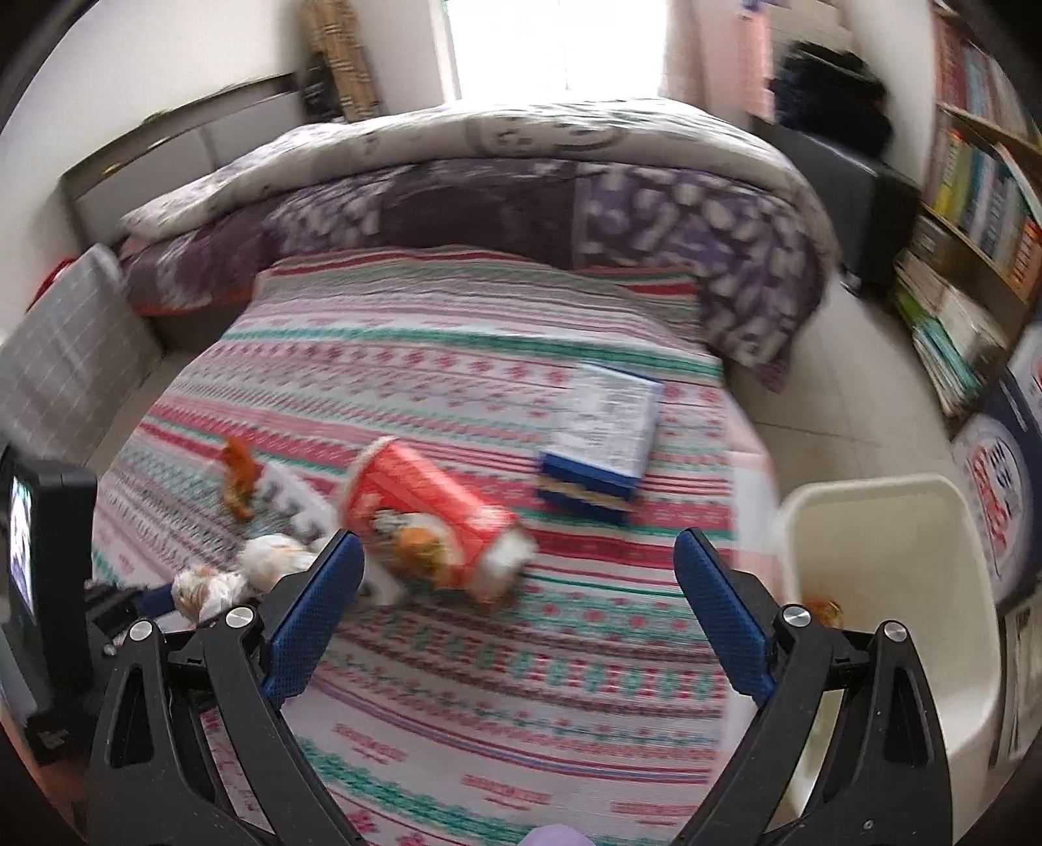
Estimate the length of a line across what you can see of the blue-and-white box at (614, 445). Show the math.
Actual span ≈ 5.6 cm
Edges: (555, 426), (648, 457)
Apparent span = √((648 - 555)² + (457 - 426)²) = 98 px
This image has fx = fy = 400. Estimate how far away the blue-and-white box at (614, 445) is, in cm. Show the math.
Depth = focal length · actual span / apparent span = 400 · 5.6 / 98 = 22.9 cm
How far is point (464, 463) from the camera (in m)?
0.252
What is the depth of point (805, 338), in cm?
70.1
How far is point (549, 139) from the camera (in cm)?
41.6
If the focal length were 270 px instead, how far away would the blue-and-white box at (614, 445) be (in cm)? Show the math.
Depth = focal length · actual span / apparent span = 270 · 5.6 / 98 = 15.4 cm
